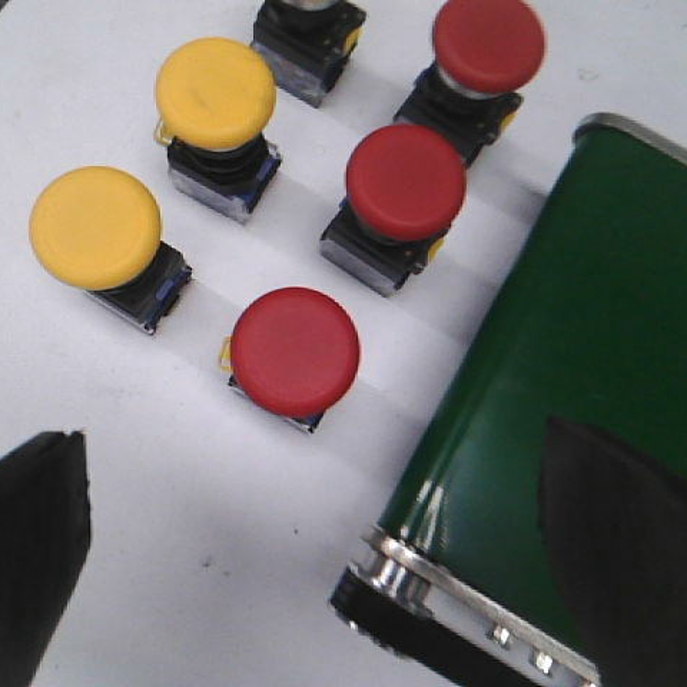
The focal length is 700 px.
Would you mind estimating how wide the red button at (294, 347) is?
37 millimetres
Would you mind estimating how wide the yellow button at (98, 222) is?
37 millimetres
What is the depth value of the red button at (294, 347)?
203 millimetres
